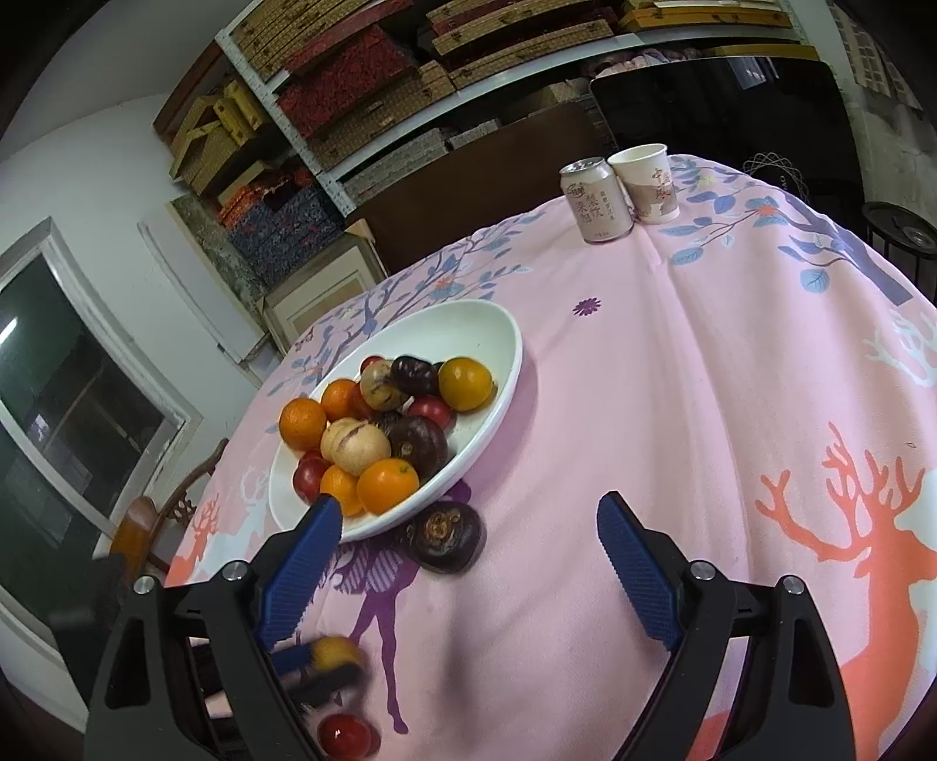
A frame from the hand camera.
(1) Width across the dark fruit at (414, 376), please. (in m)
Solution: 0.031 m
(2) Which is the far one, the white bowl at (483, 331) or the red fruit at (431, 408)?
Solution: The white bowl
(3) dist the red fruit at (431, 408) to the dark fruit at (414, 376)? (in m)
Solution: 0.024 m
